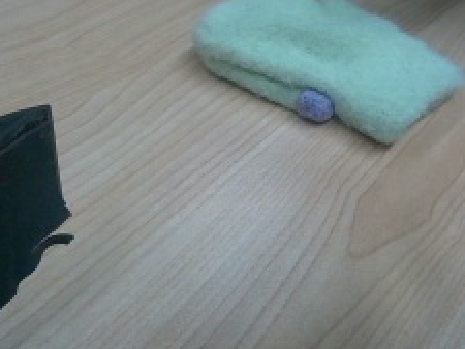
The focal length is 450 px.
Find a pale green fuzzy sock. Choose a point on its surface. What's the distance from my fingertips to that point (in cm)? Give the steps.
Where the fingertips would meet: at (273, 139), depth ≈ 11.4 cm
Pale green fuzzy sock: at (286, 42), depth ≈ 20.0 cm
Ahead = object depth − fingertip depth = 20.0 − 11.4 = 8.6 cm
Right of the fingertips ≈ 1.3 cm
Down from the fingertips ≈ -3.7 cm
Distance = √(ahead² + right² + down²) = √(8.6² + 1.3² + (-3.7)²) = 9.5 cm
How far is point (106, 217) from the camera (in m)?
0.15
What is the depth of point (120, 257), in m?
0.14
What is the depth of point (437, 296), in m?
0.13
